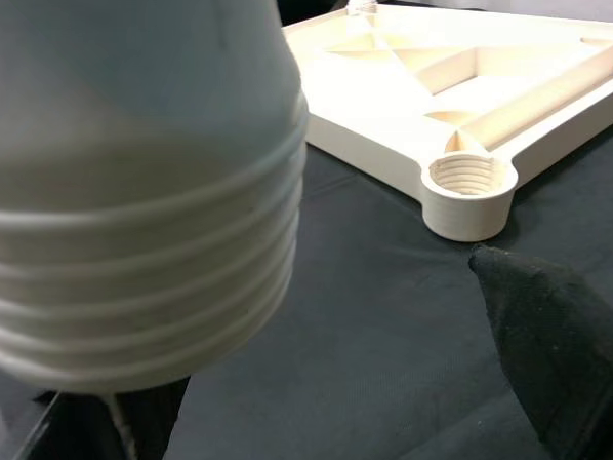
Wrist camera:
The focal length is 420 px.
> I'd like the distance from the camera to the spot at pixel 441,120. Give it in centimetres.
33.4 centimetres from the camera.
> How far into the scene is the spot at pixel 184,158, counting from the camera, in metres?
Looks like 0.053 metres.
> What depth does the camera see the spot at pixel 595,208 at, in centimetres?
Roughly 26.3 centimetres.
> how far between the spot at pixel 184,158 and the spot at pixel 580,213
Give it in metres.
That's roughly 0.285 metres.
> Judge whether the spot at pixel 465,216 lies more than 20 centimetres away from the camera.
Yep.
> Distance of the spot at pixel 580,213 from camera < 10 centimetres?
Nope.
